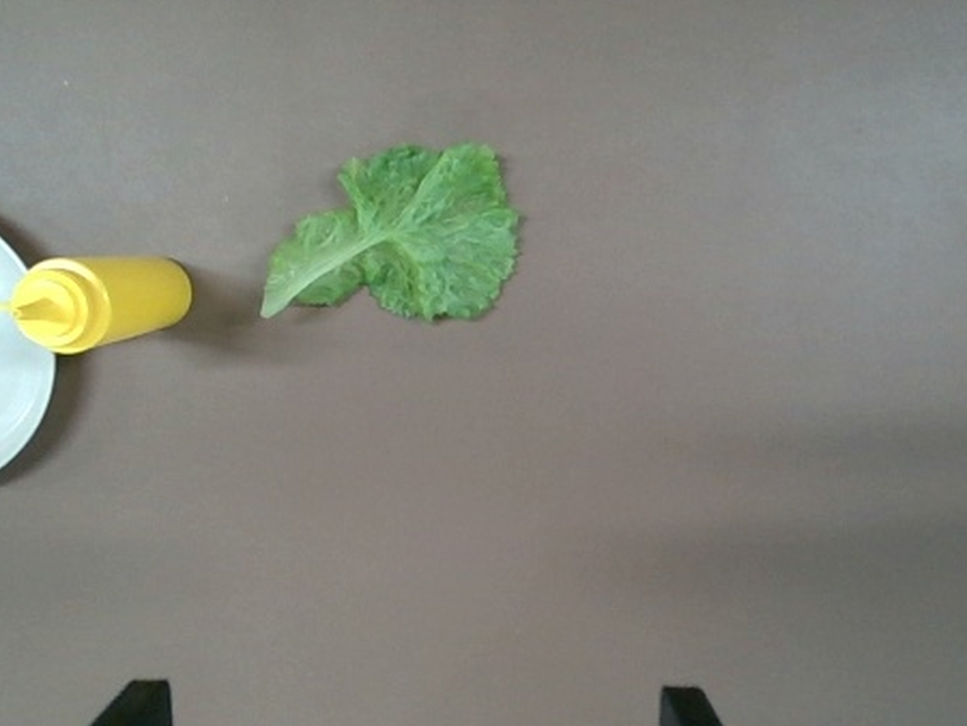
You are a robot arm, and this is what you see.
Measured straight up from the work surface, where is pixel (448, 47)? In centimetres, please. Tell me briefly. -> Relative to the work surface, the height of pixel (448, 47) is 0.0 centimetres.
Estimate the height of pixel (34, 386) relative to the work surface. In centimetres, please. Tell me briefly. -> Measured up from the work surface, pixel (34, 386) is at 1.5 centimetres.
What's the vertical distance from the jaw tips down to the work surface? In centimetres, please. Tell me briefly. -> The fingertips are 40.4 centimetres off the work surface.
